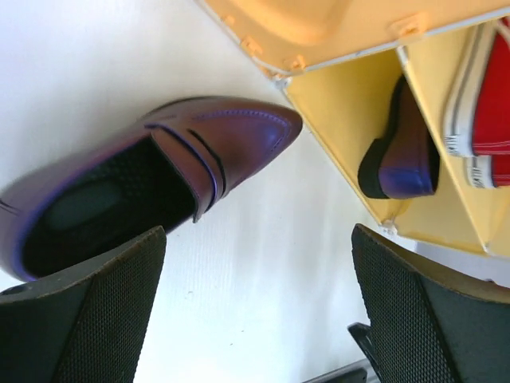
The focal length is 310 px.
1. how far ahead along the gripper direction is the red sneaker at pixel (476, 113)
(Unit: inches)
Moving straight along its axis, the tool tip reaches the level of the red sneaker at pixel (476, 113) after 6.6 in.
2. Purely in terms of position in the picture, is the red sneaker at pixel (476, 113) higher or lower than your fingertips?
The red sneaker at pixel (476, 113) is higher in the picture.
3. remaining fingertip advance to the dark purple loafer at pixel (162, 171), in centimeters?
The axial distance from the jaws to the dark purple loafer at pixel (162, 171) is 10.5 cm.
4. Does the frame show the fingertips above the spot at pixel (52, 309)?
Yes.
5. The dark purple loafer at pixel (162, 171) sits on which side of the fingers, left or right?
To center on the dark purple loafer at pixel (162, 171), the arm must translate left.
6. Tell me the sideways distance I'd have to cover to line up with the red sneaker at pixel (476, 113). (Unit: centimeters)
To be in line with the red sneaker at pixel (476, 113), the fingertips should slide 21.1 cm right.
